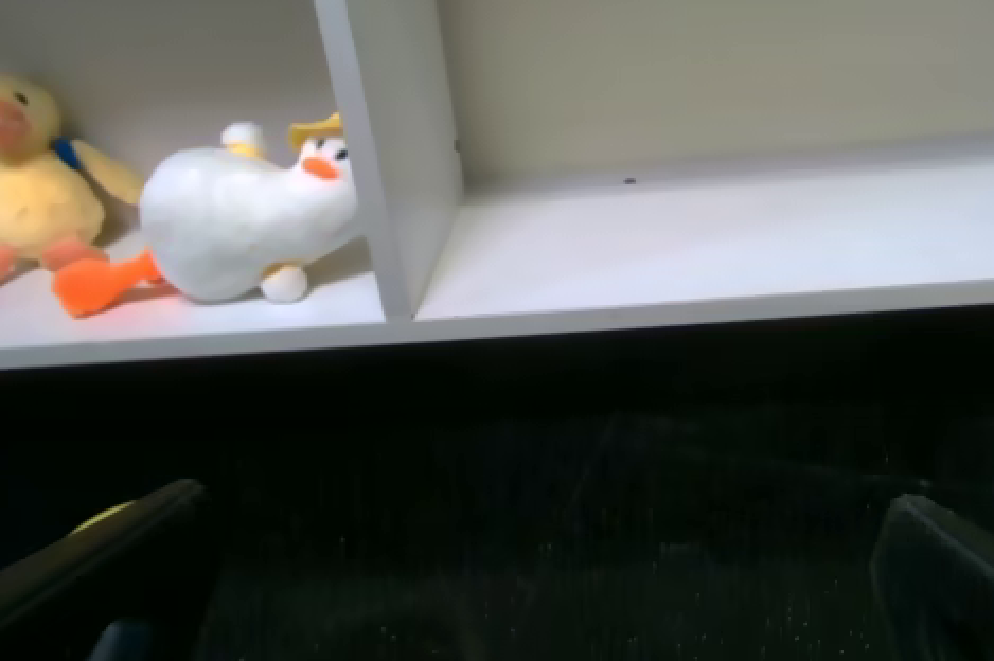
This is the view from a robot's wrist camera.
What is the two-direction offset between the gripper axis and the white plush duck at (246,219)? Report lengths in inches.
5.7 inches left, 2.0 inches down.

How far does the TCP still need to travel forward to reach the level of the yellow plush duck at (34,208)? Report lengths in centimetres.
Approximately 29.1 centimetres.

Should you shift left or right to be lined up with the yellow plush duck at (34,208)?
Left.

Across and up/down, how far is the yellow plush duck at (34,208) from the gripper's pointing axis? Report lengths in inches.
11.8 inches left, 2.9 inches down.

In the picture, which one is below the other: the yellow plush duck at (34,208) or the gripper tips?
The gripper tips.

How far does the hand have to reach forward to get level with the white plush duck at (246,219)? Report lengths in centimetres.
Approximately 22.4 centimetres.

